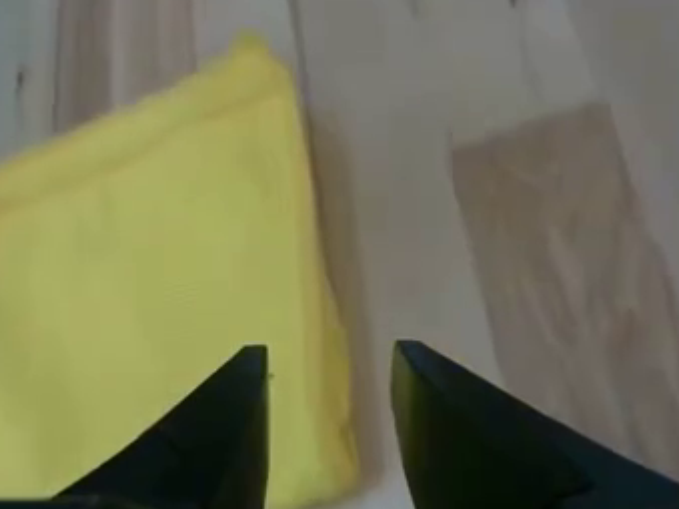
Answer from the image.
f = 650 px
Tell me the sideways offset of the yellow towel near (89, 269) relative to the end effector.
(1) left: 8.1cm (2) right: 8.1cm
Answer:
(1)
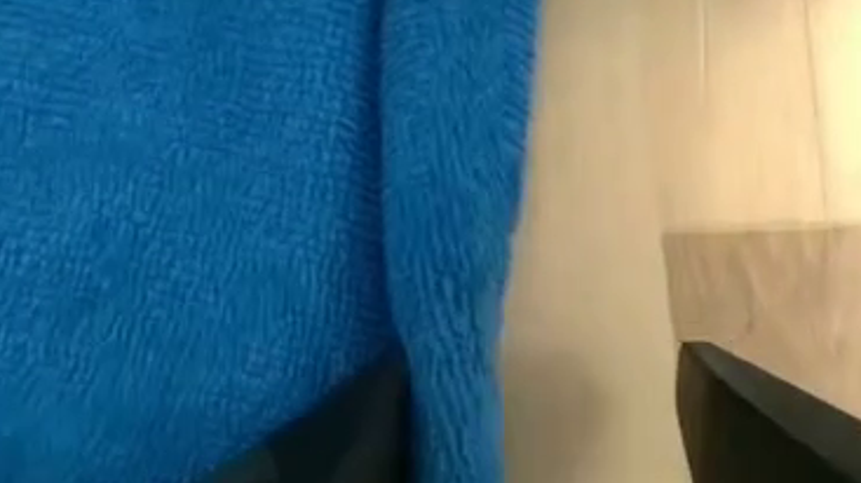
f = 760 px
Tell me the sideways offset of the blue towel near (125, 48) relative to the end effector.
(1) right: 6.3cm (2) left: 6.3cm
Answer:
(2)
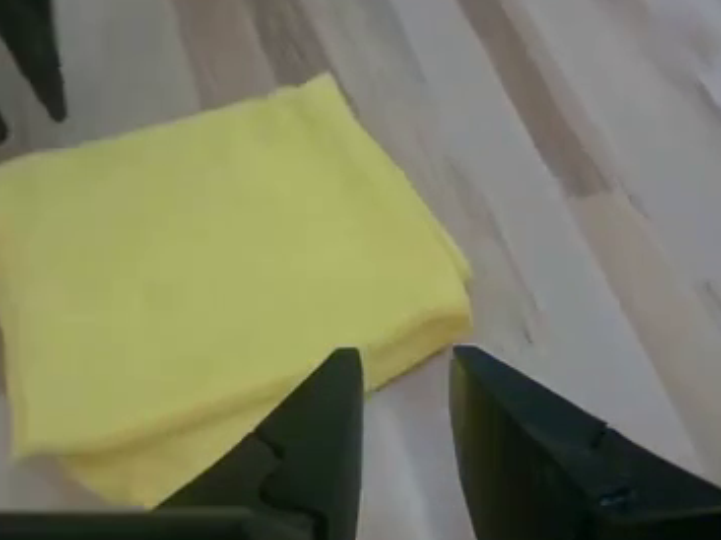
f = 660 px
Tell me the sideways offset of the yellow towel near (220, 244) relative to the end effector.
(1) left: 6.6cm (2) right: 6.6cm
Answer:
(1)
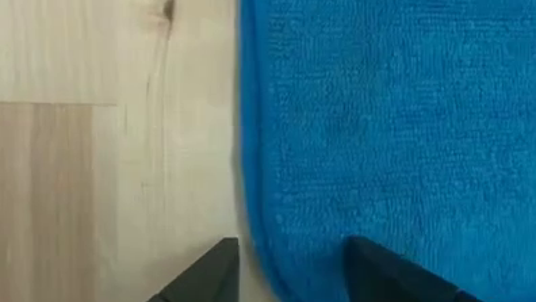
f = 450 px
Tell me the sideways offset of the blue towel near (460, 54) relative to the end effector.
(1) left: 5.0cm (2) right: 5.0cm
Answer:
(2)
